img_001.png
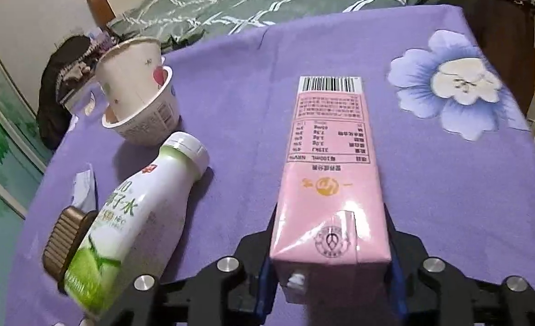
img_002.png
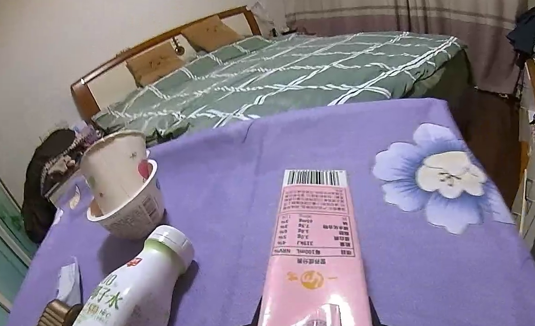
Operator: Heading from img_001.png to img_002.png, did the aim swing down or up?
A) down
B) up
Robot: B
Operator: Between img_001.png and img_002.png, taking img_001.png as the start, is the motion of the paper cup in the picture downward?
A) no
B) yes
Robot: B
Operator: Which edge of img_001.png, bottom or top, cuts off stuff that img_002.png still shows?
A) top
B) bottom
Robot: A
